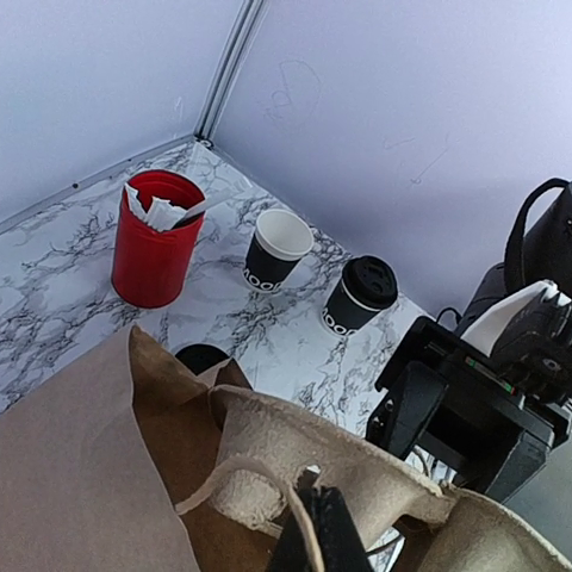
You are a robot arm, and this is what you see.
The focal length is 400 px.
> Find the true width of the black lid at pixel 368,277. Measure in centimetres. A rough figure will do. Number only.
8
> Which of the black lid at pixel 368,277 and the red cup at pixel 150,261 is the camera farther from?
black lid
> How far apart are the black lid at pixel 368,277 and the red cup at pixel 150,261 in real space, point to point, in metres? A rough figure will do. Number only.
0.29
